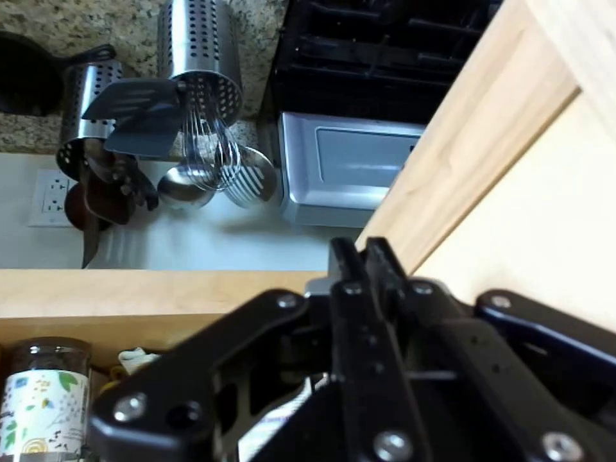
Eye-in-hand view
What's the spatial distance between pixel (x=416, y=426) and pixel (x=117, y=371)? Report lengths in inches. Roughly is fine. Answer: About 19 inches.
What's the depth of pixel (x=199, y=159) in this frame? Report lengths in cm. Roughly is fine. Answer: About 67 centimetres.
